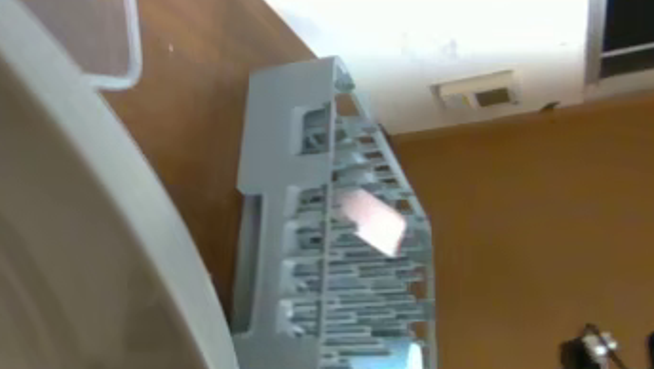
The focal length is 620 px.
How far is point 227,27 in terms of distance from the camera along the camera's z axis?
667mm

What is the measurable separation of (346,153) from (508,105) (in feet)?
1.60

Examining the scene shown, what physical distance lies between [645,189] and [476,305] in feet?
1.13

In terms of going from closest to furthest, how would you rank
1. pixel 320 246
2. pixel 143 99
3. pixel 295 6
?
pixel 143 99, pixel 320 246, pixel 295 6

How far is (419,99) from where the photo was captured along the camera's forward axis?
3.670ft

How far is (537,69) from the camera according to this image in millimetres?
1034

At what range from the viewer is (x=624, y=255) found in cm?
110.5

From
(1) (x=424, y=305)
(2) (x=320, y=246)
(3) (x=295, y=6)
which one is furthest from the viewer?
(1) (x=424, y=305)

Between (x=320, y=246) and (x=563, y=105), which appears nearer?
(x=320, y=246)

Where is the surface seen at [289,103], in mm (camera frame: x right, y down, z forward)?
(-41, -83, 651)

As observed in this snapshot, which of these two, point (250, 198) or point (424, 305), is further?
point (424, 305)

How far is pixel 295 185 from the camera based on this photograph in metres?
0.61

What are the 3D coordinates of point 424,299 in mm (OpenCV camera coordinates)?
(156, 188, 1020)

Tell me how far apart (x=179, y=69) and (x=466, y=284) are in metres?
0.79

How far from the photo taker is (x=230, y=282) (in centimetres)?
60.3

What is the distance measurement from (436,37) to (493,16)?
0.08m

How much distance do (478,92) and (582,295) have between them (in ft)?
1.30

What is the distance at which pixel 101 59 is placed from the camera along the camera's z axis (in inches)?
12.71

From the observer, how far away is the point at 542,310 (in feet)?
3.71

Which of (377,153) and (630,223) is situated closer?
(377,153)

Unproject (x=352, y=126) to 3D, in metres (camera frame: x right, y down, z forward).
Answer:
(0.028, -0.069, 0.761)

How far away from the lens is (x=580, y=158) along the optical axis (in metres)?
1.17

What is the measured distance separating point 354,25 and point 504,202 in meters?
0.51
